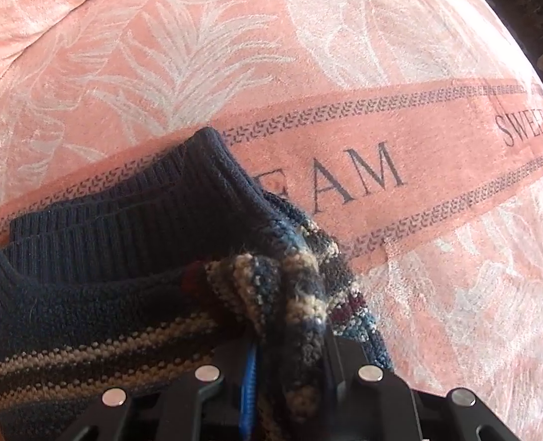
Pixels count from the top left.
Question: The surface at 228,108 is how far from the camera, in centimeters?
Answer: 22 centimeters

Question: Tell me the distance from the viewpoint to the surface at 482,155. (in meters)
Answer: 0.26 meters

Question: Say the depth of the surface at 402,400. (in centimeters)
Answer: 6 centimeters

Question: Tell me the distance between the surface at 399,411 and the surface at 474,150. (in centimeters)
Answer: 29 centimeters

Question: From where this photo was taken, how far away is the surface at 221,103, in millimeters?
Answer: 224 millimeters

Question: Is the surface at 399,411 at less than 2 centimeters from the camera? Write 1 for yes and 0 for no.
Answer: 0

